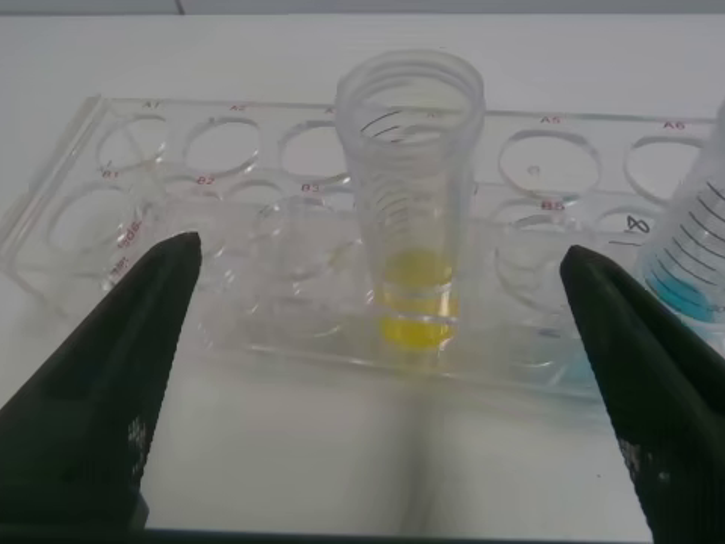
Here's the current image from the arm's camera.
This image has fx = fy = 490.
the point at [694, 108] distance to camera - 25.9 cm
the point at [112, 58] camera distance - 32.4 cm
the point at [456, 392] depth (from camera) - 18.9 cm
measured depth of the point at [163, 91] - 30.1 cm
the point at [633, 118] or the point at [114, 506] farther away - the point at [633, 118]
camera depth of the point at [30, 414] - 7.0 cm
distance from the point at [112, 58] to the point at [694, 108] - 35.2 cm
